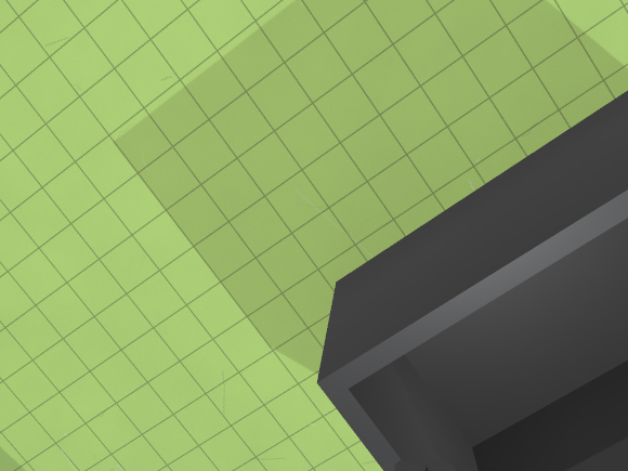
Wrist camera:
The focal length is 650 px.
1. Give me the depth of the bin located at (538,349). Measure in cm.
approx. 24 centimeters
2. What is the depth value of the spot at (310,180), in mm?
approx. 237 millimeters
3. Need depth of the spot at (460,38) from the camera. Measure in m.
approx. 0.22 meters
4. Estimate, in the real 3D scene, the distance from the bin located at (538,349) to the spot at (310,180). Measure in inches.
approx. 4 inches
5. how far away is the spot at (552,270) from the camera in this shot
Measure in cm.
approx. 23 centimeters
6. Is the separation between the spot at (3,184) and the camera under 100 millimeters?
nope
